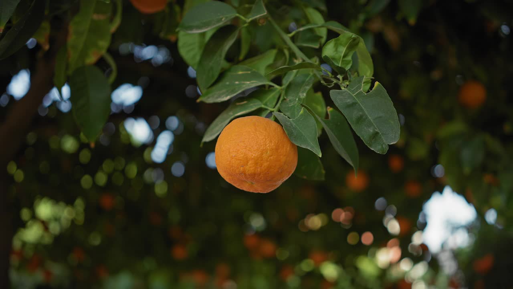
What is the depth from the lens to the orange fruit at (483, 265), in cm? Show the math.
Edge pixels: (473, 263), (493, 263)
True size across the view ~ 19.1 cm
Apparent size = 493 - 473 = 20 px
Focal length ~ 420 px
Distance from the camera = focal length * true size / apparent size = 420 * 19.1 / 20 = 401.1 cm
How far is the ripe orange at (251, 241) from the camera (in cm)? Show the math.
Edge pixels: (243, 241), (260, 241)
True size across the view ~ 13.8 cm
Apparent size = 260 - 243 = 17 px
Distance from the camera = focal length * true size / apparent size = 420 * 13.8 / 17 = 340.9 cm
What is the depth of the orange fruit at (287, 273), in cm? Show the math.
Edge pixels: (280, 276), (292, 267)
True size across the view ~ 13.7 cm
Apparent size = sqrt((292 - 280)**2 + (276 - 267)**2) = 15 px
Distance from the camera = focal length * true size / apparent size = 420 * 13.7 / 15 = 383.6 cm
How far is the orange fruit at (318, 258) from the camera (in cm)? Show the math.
Edge pixels: (313, 261), (326, 253)
True size across the view ~ 12.3 cm
Apparent size = sqrt((326 - 313)**2 + (261 - 253)**2) = 15 px
Distance from the camera = focal length * true size / apparent size = 420 * 12.3 / 15 = 344.4 cm
